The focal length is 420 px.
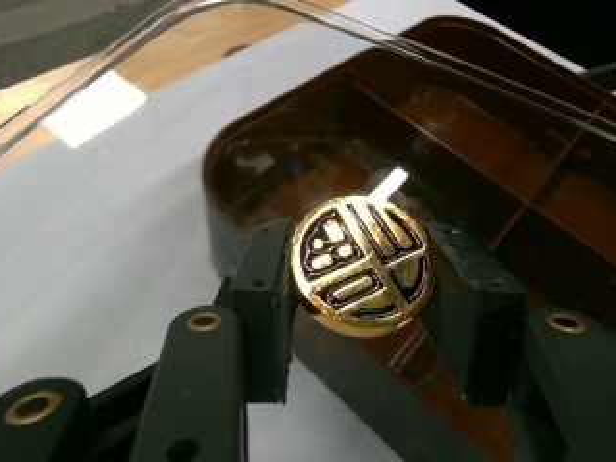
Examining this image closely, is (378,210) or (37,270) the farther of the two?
(37,270)

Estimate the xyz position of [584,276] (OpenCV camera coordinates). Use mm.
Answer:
(150, 25, 221)

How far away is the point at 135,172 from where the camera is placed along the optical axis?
0.259 m

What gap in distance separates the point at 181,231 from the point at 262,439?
0.389ft

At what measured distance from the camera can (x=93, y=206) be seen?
0.241 meters

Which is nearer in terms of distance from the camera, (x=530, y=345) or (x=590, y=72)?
(x=530, y=345)

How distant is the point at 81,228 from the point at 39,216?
0.95 inches

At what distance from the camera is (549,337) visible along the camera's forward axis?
0.208 feet

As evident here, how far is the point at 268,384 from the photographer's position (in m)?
0.075

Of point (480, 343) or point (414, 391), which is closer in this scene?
point (480, 343)

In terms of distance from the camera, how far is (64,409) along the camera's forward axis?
5.5 centimetres

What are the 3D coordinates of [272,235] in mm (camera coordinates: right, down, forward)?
(-8, 1, 92)

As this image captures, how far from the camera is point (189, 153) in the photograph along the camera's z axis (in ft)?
0.900

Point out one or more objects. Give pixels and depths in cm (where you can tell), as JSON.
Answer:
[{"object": "knob", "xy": [360, 264], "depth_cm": 8.8}, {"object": "clear lid", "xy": [106, 106]}, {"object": "tray", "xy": [530, 183]}]

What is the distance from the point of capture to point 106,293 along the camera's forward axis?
8.36 inches

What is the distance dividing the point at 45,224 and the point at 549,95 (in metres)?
0.331

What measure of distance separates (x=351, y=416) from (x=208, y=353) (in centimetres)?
15.2

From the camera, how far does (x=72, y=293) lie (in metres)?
0.210
